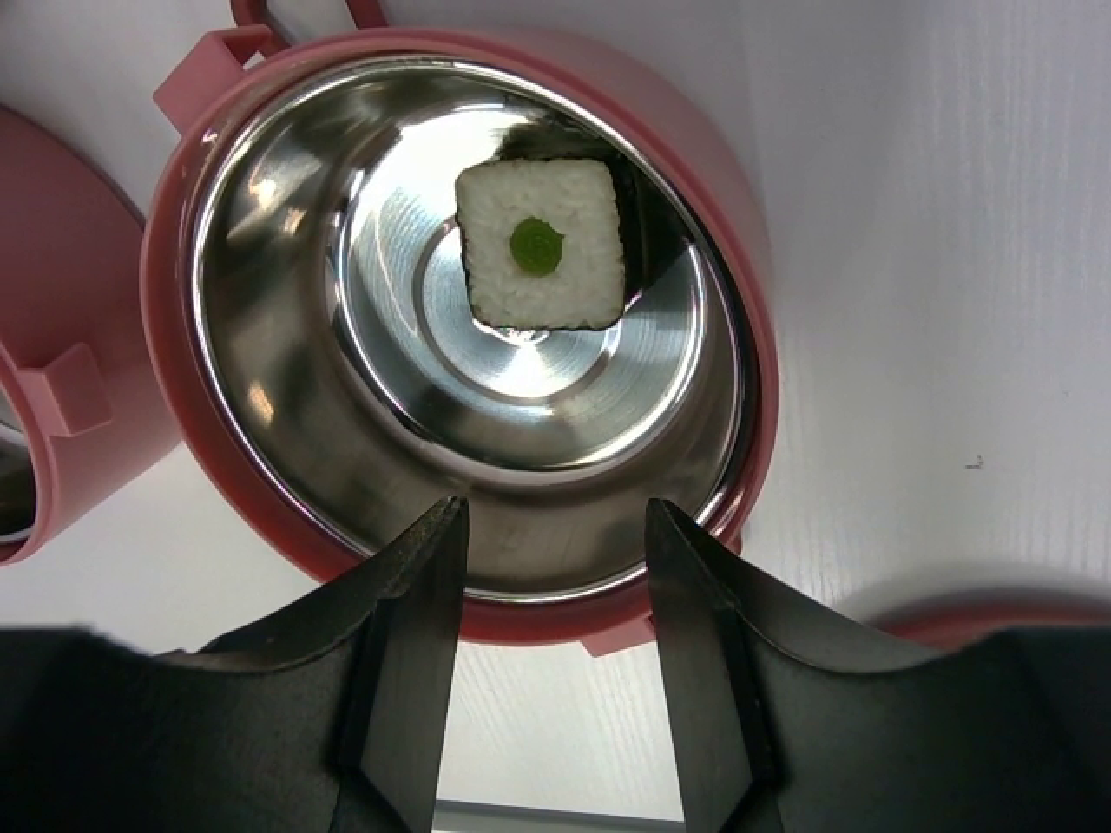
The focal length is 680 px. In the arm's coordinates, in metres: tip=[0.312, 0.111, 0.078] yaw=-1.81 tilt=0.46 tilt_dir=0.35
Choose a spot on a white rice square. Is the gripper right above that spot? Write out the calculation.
White rice square: pixel (568, 195)
Spot straight below the gripper: (613, 389)
Error right in the image ≈ -0.007 m
Error up in the image ≈ 0.061 m
Image right, in the arm's axes = (cos(yaw), sin(yaw)) = (cos(-1.81), sin(-1.81)) = (-0.237, -0.972)
Image up, in the arm's axes = (-sin(yaw), cos(yaw)) = (0.972, -0.237)
Move = error right * image right + error up * image up = -0.007 * (-0.237, -0.972) + 0.061 * (0.972, -0.237) = (0.061, -0.008) m
Target = tip + move = (0.312, 0.111) + (0.061, -0.008) = (0.373, 0.103) m
Length of the move = sqrt(0.061^2 + (-0.008)^2) = 0.062 m
Lined up (within 0.02 m)? 0.062 >= 0.02, so no
